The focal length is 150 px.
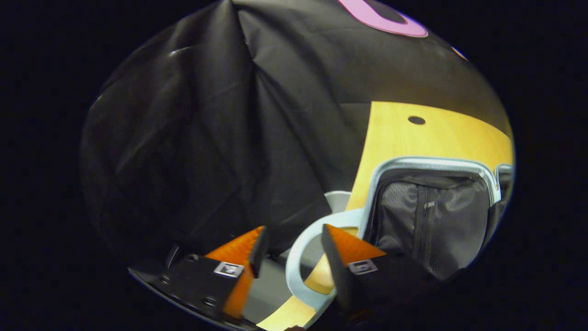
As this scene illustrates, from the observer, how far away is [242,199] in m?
0.634

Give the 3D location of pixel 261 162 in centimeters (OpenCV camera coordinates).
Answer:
(-14.4, -2.4, 64.8)

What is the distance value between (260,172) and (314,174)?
0.879 feet

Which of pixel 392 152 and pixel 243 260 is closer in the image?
pixel 243 260

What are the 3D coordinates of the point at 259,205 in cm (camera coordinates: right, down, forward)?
(-16.9, 21.3, 69.9)

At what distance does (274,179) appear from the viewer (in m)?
0.696

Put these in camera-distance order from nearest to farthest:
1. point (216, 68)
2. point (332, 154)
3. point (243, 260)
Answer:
point (243, 260) < point (216, 68) < point (332, 154)

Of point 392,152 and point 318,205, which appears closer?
point 392,152

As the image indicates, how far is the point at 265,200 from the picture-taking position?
2.316 feet

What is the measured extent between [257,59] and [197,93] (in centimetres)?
26.7

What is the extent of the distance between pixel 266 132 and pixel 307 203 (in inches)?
18.95

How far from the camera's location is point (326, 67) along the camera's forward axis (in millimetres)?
387

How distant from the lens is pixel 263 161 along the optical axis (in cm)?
65.3

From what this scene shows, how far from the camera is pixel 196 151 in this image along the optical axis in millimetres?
463

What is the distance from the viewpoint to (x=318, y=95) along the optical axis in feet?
1.577

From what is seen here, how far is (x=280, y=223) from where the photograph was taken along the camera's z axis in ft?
2.487

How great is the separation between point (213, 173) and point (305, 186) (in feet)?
1.459
